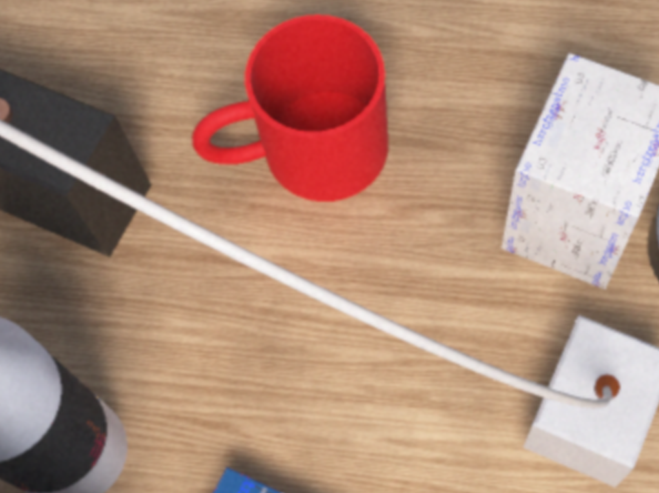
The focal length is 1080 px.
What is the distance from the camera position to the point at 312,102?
2.158ft

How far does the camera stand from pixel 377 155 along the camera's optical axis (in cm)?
61.8

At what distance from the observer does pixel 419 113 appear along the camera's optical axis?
0.654m

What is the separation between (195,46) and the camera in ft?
2.244

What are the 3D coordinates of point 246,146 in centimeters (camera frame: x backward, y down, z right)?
(-62.8, -5.7, -4.7)

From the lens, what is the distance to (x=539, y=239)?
1.909 feet

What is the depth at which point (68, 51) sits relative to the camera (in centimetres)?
68.9

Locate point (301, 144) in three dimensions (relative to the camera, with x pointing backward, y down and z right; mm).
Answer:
(-573, -53, -14)

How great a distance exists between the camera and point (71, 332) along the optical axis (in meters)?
0.617

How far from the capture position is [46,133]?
568 mm
